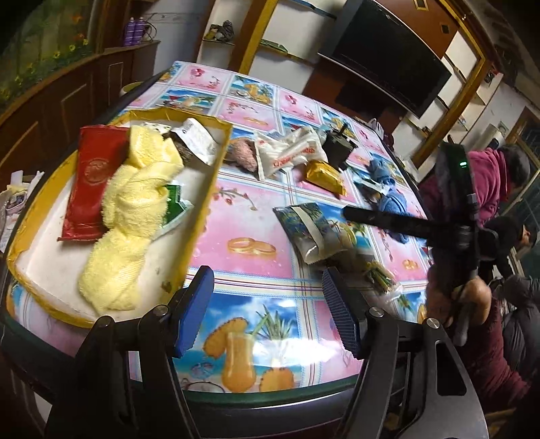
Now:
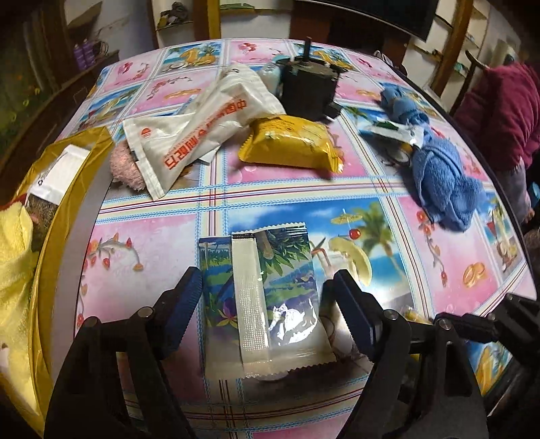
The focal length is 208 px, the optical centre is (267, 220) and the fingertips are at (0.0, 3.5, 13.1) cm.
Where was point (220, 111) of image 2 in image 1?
[302, 150]
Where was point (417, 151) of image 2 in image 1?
[383, 197]
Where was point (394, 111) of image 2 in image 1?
[375, 174]
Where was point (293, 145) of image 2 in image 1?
[329, 178]
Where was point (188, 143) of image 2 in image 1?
[287, 159]
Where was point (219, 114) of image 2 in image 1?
[301, 151]
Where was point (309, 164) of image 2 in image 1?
[332, 190]
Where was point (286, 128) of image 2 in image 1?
[327, 169]
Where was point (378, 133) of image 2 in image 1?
[365, 184]
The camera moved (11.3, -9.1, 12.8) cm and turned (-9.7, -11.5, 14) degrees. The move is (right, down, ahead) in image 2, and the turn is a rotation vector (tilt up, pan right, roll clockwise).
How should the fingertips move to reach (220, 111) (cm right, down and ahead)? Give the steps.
Match in image 1: (302, 150)
Lens distortion: too large to triangulate
Depth ≈ 13.7 cm
Right of the camera ≈ -3.5 cm
Down from the camera ≈ -8.2 cm
From the fingertips = (right, down, depth) - fingertips = (-3.5, -8.2, 13.7) - (0.0, 3.5, 13.1) = (-3.5, -11.7, 0.6) cm
Between the fingers? no
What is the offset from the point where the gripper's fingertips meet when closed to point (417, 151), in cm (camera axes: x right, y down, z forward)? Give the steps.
Match in image 1: (383, 197)
Lens distortion: too large to triangulate
Depth ≈ 15.1 cm
Right of the camera ≈ 14.2 cm
Down from the camera ≈ -6.6 cm
From the fingertips = (right, down, depth) - fingertips = (14.2, -6.6, 15.1) - (0.0, 3.5, 13.1) = (14.2, -10.1, 2.0) cm
Between the fingers? no
